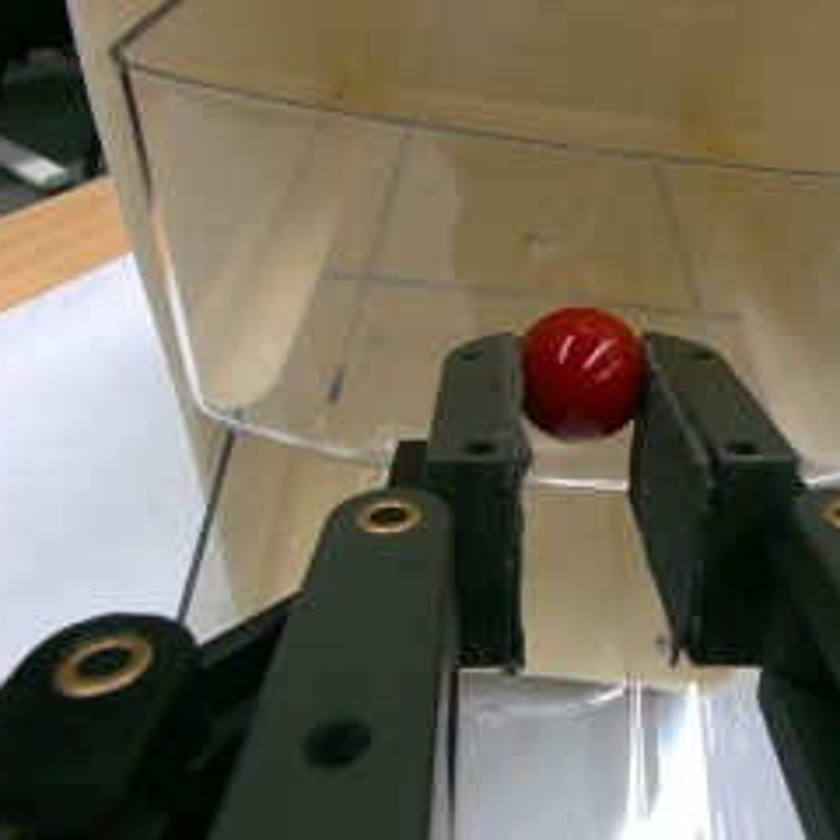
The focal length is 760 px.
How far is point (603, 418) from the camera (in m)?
0.107
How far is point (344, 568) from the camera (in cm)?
6.7
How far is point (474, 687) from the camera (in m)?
0.211
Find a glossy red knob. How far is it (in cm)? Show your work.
Position in the image: (579, 348)
Edge pixels: (582, 309), (582, 439)
Size in pixels = 439 − 309 = 130 px
Actual size ≈ 1.8 cm
Depth = focal length × actual size ÷ size in pixels = 760 × 1.8 ÷ 130 = 10.5 cm
